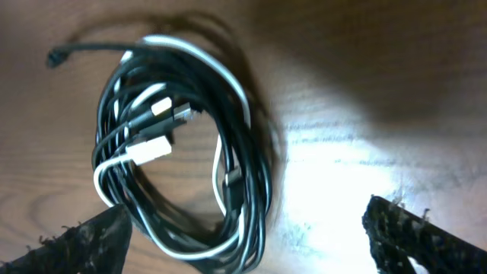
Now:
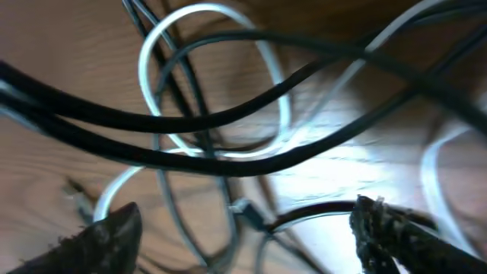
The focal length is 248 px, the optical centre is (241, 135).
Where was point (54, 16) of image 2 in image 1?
[12, 58]
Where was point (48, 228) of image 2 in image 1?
[23, 244]
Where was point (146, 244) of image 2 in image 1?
hidden
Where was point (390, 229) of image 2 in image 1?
on the gripper
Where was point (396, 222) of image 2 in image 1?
on the gripper
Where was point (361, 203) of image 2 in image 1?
on the gripper
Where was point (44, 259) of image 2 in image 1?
on the gripper
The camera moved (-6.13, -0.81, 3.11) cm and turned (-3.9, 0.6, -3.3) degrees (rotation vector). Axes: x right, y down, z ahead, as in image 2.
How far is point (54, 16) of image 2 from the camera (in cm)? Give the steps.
Match in image 1: (12, 58)
Lens distortion: small
Without the rotation = (12, 58) rotated by (3.9, -0.6, 3.3) degrees = (7, 24)
Shift in x = 7 - 54 = -47 px
Pixels from centre = 7 - 241 = -234 px
Depth = (focal length × move right - pixels from centre × move ahead) / shift = (248 × (-6.13) - (-234) × 3.11) / (-47) = (-1520.24 - (-727.74)) / (-47) = -792.5 / (-47) = 16.9 cm
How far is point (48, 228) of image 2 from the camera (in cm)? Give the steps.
Match in image 1: (23, 244)
Lens distortion: small
Without the rotation = (23, 244) rotated by (3.9, -0.6, 3.3) degrees = (19, 213)
Shift in x = 19 - 48 = -29 px
Pixels from centre = 19 - 241 = -222 px
Depth = (focal length × move right - pixels from centre × move ahead) / shift = (248 × (-6.13) - (-222) × 3.11) / (-29) = (-1520.24 - (-690.42)) / (-29) = -829.82 / (-29) = 28.6 cm
